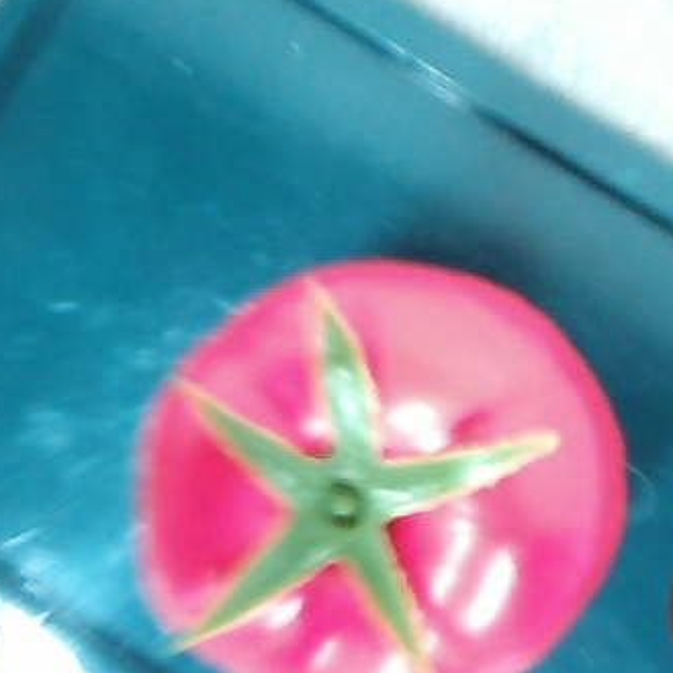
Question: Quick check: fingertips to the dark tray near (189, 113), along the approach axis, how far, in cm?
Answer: 10.5 centimeters.

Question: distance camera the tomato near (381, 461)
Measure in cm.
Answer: 13.0 centimeters.

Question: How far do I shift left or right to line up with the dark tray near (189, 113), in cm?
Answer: Left 3.2 centimeters.

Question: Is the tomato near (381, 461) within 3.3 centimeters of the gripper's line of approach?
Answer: Yes.

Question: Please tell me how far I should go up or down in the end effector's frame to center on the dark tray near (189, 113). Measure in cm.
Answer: Up 5.3 centimeters.

